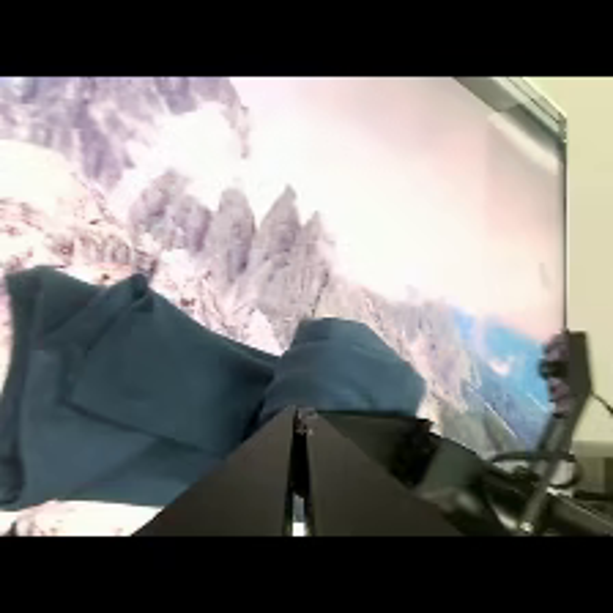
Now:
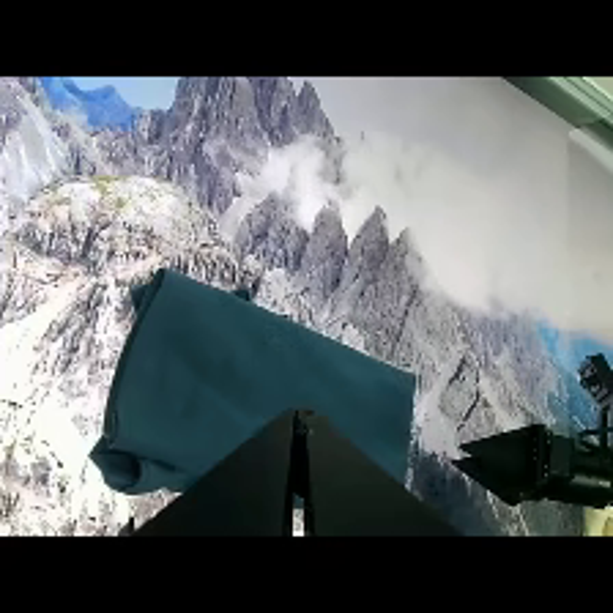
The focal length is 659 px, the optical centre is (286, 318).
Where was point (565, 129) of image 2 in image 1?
[484, 113]
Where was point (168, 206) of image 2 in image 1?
[48, 177]
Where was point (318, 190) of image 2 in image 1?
[223, 164]
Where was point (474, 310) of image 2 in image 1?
[389, 297]
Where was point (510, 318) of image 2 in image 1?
[425, 305]
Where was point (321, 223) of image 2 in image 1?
[226, 201]
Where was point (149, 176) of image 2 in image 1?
[23, 141]
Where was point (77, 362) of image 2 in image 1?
out of view
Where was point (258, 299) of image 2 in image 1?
[156, 284]
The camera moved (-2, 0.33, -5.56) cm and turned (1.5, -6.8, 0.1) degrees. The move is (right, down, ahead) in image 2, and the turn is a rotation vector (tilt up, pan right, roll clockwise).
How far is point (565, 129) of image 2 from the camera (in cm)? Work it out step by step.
Match in image 1: (484, 113)
Lens distortion: small
Corrected for the turn = (484, 113) rotated by (-1.5, 6.8, -0.1) degrees = (570, 123)
Disparity in y = 123 − 129 = -6 px, too small to triangulate
Estimated depth ≈ 112.0 cm
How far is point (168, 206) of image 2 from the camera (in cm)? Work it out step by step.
Match in image 1: (48, 177)
Lens distortion: small
Corrected for the turn = (48, 177) rotated by (-1.5, 6.8, -0.1) degrees = (134, 200)
Disparity in x = 134 − 168 = -34 px
Pixels from centre = 134 − 286 = -152 px
Depth = (focal length × move right − pixels from centre × move ahead) / disparity = (659 × (-2) − (-152) × (-5.56)) / (-34) = (-1318 − 845.12) / (-34) = -2163.12 / (-34) = 63.6 cm
